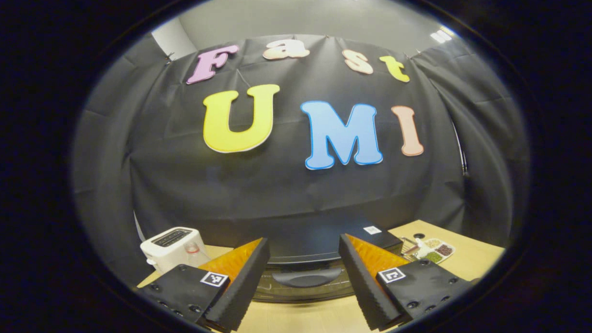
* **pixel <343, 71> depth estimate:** 67 centimetres
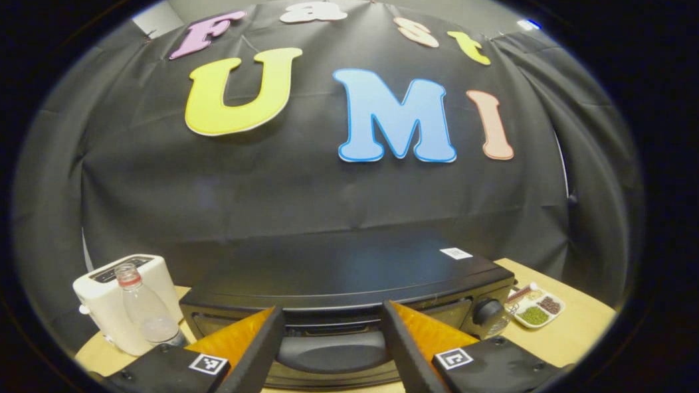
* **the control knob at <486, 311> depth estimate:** 17 centimetres
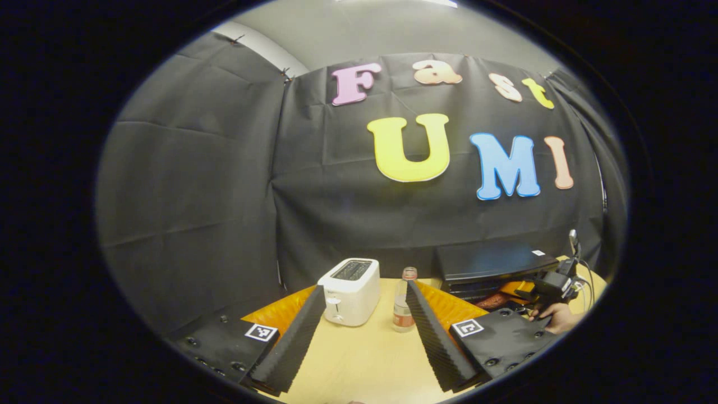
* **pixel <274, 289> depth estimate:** 70 centimetres
